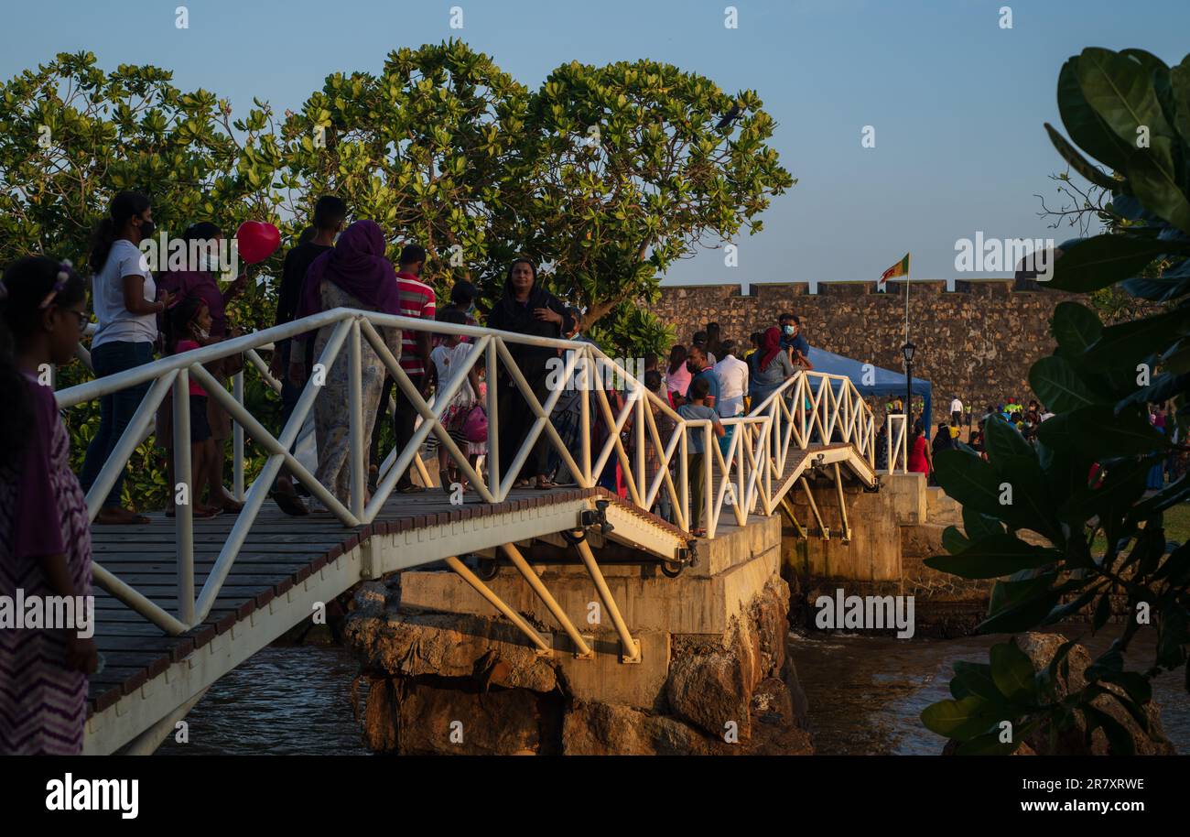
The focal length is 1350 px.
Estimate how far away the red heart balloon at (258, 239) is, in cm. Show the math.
Edge pixels: (236, 241), (281, 241)
Real span ~ 22.7 cm
Span in pixels = 281 - 236 = 45 px
Depth = focal length * real span / span in pixels = 1350 * 22.7 / 45 = 681.0 cm
